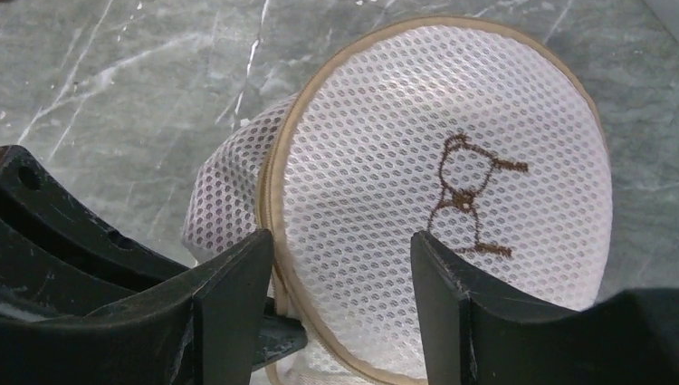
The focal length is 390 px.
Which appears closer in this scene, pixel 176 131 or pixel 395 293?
pixel 395 293

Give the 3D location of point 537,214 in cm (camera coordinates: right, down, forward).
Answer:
(8.6, 0.9, 16.6)

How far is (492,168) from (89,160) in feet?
0.989

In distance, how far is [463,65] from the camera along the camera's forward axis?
0.556 feet

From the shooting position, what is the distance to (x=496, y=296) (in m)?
0.079

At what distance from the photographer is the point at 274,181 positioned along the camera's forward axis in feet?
0.521

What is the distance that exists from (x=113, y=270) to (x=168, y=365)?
0.231ft

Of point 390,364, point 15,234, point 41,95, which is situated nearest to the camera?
point 15,234

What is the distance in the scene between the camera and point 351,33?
0.934 ft

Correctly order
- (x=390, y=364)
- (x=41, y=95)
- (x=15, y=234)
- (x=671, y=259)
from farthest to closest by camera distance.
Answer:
(x=41, y=95), (x=671, y=259), (x=390, y=364), (x=15, y=234)

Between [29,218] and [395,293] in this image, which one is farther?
[395,293]

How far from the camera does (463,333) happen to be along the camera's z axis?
75 millimetres

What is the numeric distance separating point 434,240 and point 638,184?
215mm

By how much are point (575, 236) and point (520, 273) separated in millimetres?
31

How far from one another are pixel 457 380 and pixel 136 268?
4.14 inches

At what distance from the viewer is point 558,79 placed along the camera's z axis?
174 mm

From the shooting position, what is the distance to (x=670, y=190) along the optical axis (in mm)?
249

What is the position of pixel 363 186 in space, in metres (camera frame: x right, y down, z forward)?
(0.010, -0.003, 0.162)

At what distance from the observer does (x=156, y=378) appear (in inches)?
2.56

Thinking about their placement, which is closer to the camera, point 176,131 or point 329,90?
point 329,90

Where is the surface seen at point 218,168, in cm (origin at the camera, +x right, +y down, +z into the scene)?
(-5.9, -1.2, 19.5)

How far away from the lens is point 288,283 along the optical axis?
0.514ft

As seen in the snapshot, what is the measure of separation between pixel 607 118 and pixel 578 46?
53 mm
